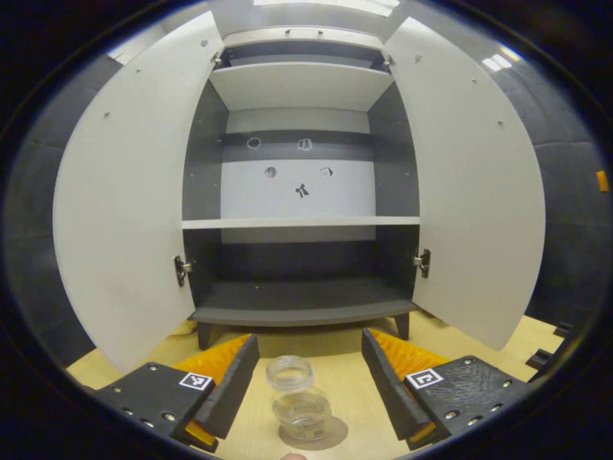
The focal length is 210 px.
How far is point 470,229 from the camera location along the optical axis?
0.778 feet

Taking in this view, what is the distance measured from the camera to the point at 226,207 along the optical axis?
620 mm

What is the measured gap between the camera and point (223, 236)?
0.592 m

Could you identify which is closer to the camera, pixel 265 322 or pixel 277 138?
pixel 265 322

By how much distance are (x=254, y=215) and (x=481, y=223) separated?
59.1 centimetres

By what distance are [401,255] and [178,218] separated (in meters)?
0.505

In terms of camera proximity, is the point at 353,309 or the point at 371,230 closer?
the point at 353,309

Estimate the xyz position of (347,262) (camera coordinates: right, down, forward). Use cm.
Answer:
(13.1, 11.8, 64.3)

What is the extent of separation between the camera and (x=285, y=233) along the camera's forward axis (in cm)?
61.2

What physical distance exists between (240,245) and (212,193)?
19.5 cm

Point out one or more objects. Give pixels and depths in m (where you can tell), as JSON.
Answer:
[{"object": "cabinet", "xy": [301, 191], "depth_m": 0.636}, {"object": "round brown coaster", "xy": [333, 437]}, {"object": "small clear bottle", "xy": [299, 398]}]

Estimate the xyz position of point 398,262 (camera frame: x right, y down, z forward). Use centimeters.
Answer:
(23.7, 9.5, 48.1)

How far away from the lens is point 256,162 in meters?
0.614

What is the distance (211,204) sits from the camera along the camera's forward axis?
534 millimetres

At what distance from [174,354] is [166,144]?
0.513m

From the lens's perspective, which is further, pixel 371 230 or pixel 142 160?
pixel 371 230

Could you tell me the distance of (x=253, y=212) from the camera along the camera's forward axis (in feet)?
2.066

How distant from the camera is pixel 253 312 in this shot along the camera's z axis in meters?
0.376
